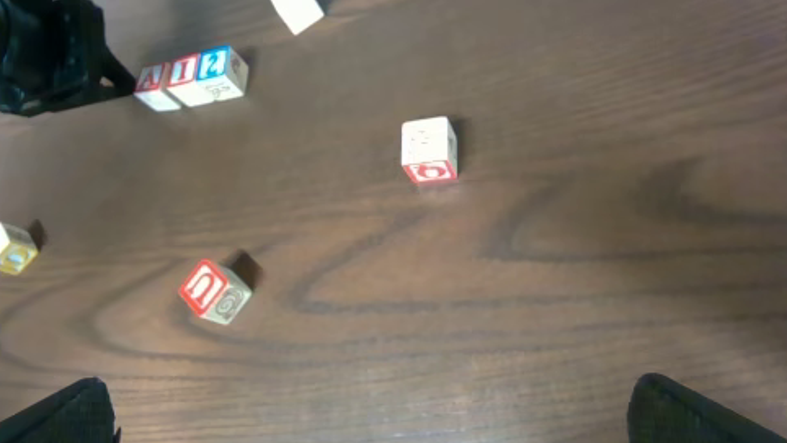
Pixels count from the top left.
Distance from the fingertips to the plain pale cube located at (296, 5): 40 centimetres.
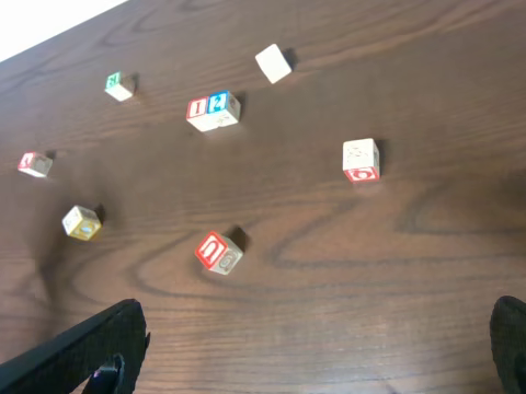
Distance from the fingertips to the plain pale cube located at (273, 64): 40 centimetres.
